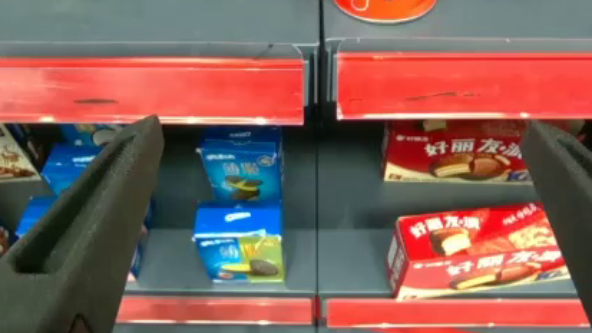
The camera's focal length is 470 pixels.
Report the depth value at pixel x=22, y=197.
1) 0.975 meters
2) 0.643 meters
2
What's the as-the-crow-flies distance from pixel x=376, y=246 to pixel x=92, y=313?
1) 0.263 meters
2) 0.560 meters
2
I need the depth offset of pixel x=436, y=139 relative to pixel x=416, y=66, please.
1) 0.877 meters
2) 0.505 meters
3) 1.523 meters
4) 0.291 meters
4
